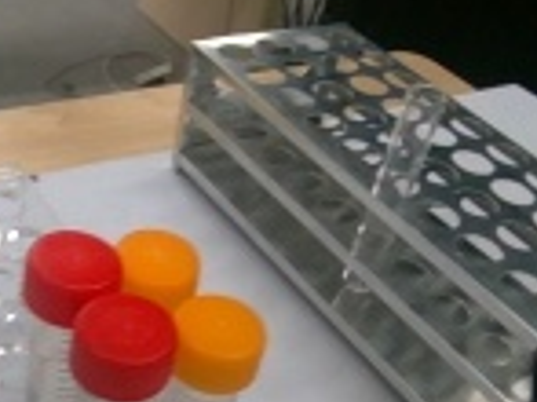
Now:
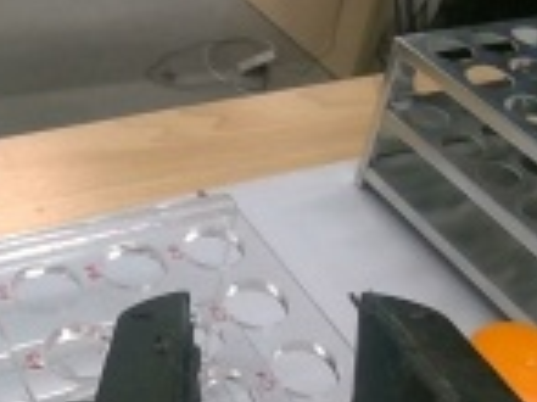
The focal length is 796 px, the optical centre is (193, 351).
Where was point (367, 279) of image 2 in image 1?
hidden
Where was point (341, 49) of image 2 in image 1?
hidden
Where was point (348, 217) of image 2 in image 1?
[162, 196]
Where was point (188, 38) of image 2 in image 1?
[87, 51]
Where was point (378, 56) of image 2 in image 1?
hidden
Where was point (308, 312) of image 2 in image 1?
hidden
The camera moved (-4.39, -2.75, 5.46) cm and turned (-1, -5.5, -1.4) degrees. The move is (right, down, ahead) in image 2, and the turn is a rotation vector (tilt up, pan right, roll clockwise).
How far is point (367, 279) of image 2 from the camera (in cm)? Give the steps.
Match in image 1: hidden, so can't triangulate
Depth by eye ≈ 32.9 cm
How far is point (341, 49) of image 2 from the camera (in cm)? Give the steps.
Match in image 1: hidden, so can't triangulate
Depth by eye ≈ 185.6 cm
